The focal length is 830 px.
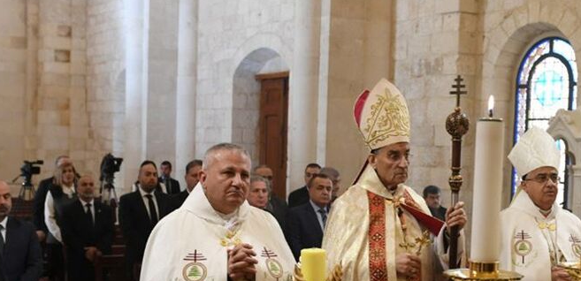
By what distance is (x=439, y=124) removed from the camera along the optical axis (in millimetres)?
9337

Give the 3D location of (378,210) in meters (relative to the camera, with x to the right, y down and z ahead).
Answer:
(0.42, 0.33, 3.92)

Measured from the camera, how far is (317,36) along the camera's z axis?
1021 cm

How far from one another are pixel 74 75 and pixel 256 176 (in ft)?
39.5

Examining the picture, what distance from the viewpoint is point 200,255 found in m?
3.81

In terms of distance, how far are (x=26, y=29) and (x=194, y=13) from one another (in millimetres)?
5736

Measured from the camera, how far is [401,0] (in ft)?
32.5

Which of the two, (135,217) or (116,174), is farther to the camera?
(116,174)

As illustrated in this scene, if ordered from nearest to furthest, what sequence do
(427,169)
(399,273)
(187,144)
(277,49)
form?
(399,273), (427,169), (277,49), (187,144)

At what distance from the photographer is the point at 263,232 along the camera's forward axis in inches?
158

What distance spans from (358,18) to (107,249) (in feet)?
13.1

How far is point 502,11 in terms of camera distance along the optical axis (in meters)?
8.76

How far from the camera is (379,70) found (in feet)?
33.0

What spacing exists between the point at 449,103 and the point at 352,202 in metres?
5.53

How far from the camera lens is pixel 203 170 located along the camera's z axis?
3946mm

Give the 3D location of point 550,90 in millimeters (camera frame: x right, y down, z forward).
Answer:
(2724, -522, 8421)

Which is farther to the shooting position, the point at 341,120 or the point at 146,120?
the point at 146,120

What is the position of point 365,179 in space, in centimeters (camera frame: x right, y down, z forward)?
(37, 19, 403)

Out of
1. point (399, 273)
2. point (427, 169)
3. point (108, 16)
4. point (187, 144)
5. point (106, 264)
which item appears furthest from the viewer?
point (108, 16)

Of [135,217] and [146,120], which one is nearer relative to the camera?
[135,217]

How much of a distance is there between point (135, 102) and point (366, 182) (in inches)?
448

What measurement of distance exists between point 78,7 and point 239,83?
6659 millimetres

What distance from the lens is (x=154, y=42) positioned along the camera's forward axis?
1455 centimetres
